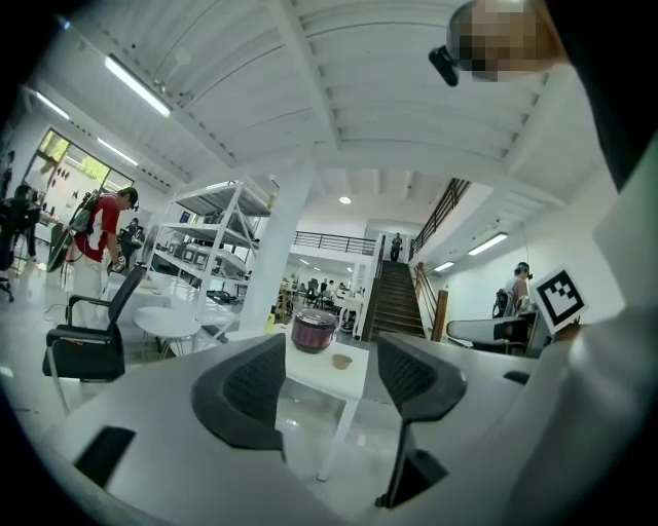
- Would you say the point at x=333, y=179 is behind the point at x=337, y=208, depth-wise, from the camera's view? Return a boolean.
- False
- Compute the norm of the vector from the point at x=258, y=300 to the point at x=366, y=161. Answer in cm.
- 187 centimetres.
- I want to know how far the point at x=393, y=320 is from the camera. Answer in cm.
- 336 centimetres.
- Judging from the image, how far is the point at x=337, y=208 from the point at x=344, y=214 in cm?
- 53 centimetres.
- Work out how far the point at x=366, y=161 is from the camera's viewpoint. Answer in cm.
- 158 centimetres.
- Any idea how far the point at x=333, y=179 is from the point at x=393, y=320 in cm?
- 640 centimetres.
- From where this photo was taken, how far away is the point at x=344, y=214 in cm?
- 797 centimetres.
